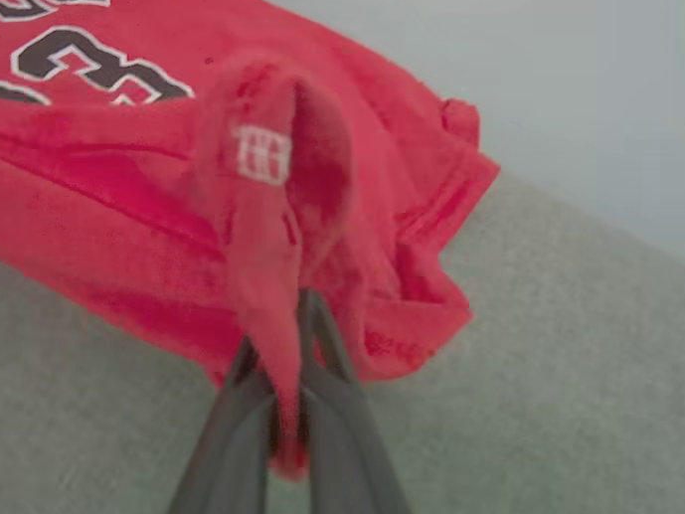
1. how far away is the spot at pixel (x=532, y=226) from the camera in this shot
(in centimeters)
25.3 cm.
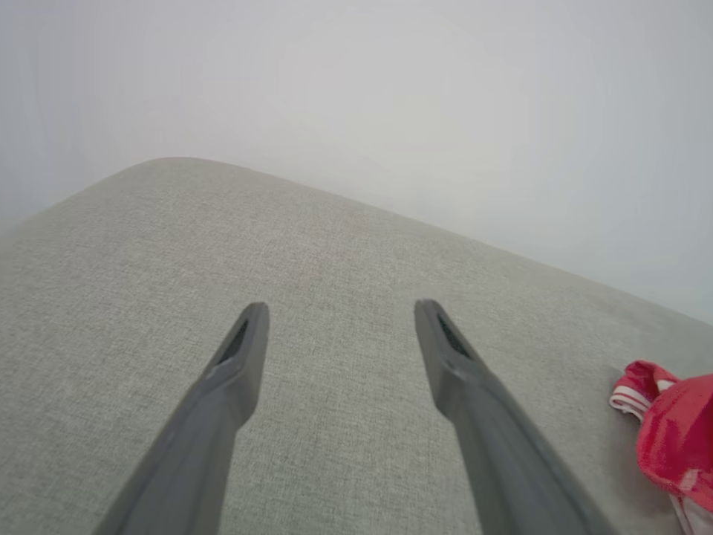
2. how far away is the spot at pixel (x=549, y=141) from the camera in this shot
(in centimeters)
55.7 cm.
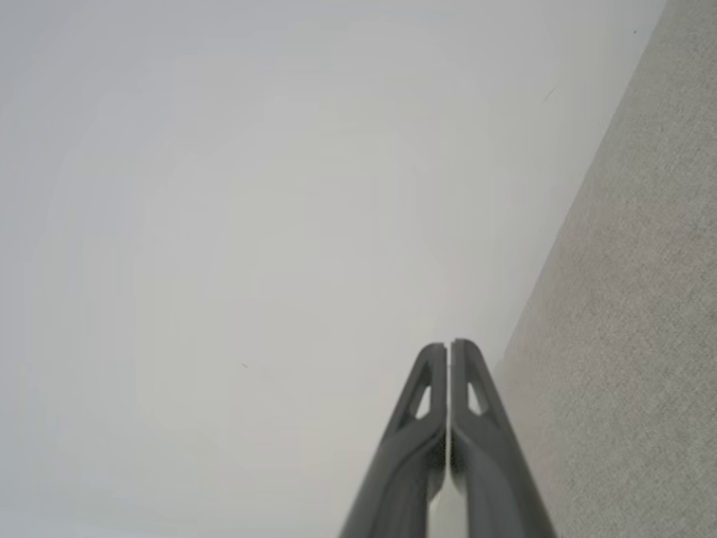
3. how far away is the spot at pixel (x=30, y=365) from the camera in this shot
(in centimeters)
72.9 cm.
